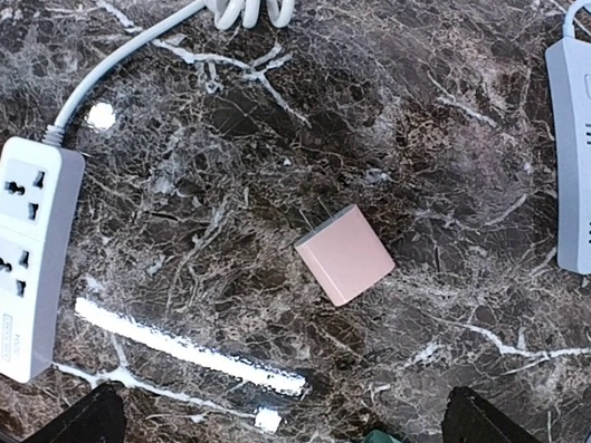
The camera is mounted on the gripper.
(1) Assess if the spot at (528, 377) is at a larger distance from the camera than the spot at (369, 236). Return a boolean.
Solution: True
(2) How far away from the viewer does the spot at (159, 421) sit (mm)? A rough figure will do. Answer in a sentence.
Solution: It's 231 millimeters away.
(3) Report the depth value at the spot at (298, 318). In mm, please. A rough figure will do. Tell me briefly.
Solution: Roughly 234 millimeters from the viewpoint.
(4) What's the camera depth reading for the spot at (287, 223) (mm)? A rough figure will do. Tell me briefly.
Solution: Roughly 230 millimeters.
